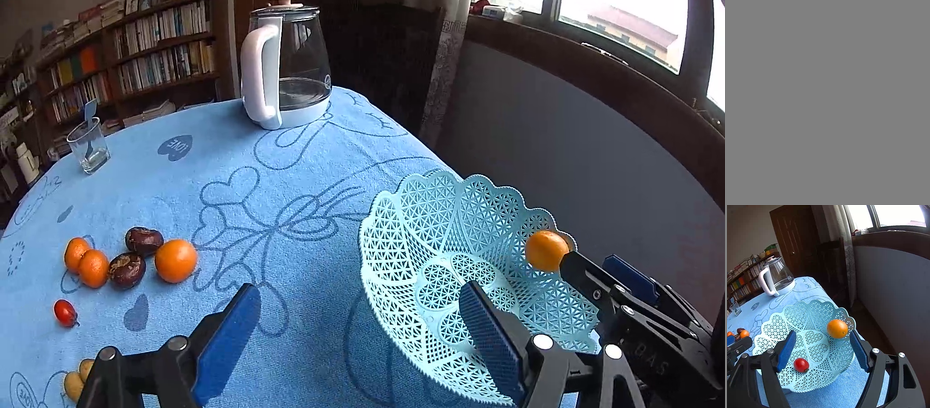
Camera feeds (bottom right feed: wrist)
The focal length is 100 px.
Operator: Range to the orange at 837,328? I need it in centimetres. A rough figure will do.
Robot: 17 centimetres
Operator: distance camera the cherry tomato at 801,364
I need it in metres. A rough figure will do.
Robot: 0.14 metres
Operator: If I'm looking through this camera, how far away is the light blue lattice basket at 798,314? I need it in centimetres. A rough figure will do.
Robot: 25 centimetres
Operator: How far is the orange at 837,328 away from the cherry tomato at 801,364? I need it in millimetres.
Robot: 92 millimetres
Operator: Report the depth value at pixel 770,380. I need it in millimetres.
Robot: 39 millimetres
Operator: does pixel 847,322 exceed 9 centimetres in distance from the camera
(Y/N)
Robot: Y
